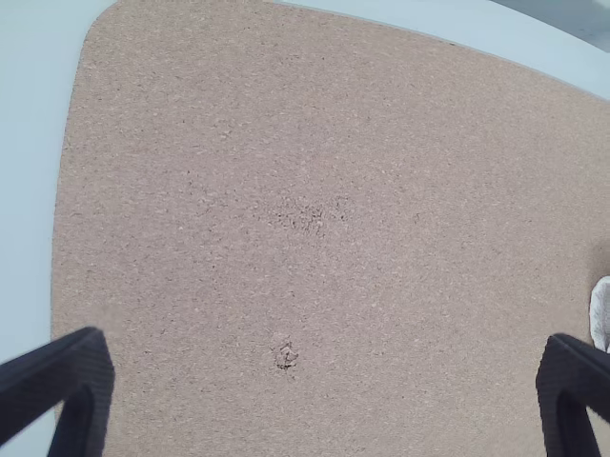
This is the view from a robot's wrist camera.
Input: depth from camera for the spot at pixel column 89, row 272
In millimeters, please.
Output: 225 mm
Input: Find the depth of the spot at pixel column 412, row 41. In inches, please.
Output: 11.6 in
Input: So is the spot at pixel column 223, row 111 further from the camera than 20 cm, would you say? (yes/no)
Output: Yes
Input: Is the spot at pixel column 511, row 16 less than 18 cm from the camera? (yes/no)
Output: No
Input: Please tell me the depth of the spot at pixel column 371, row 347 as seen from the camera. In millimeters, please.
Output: 273 mm
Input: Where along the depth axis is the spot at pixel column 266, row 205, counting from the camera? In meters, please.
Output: 0.257 m
